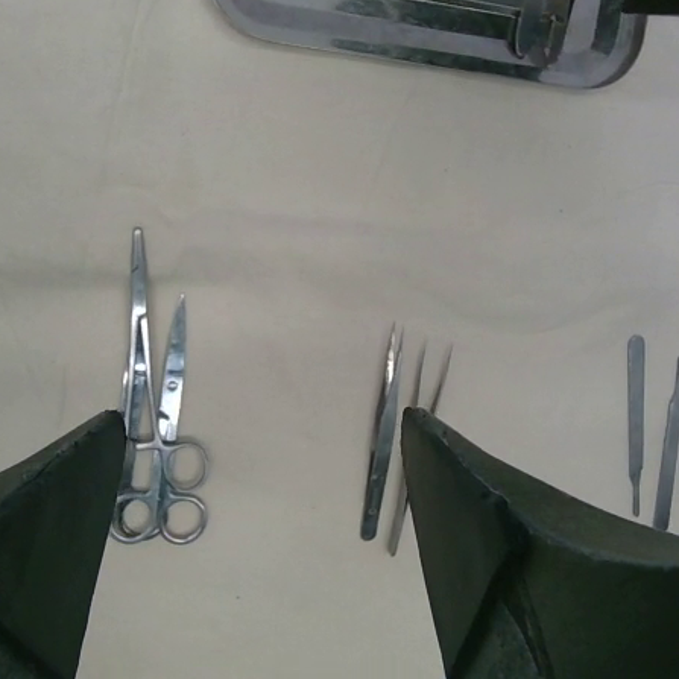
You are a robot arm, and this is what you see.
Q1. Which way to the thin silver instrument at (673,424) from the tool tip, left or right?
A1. right

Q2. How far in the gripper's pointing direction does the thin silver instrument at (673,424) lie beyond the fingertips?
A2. about 12.6 centimeters

